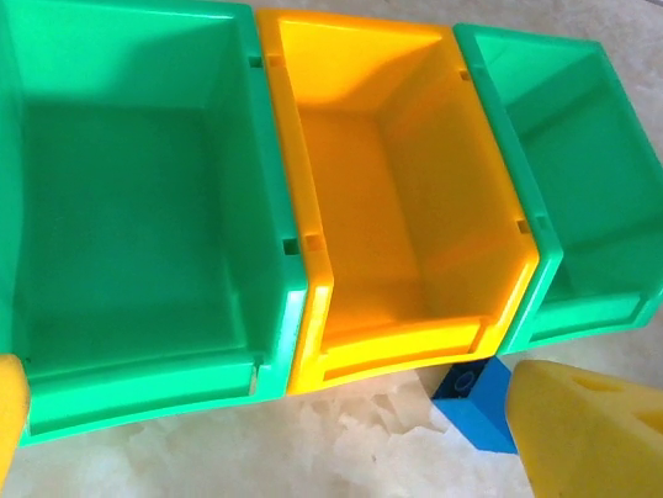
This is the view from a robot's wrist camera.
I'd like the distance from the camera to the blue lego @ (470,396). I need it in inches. 9.7 inches
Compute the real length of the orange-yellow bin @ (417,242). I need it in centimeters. 18.4 centimeters
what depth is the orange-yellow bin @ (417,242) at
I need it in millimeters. 301 millimeters
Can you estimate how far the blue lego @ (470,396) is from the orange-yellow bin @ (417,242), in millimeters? 94 millimeters
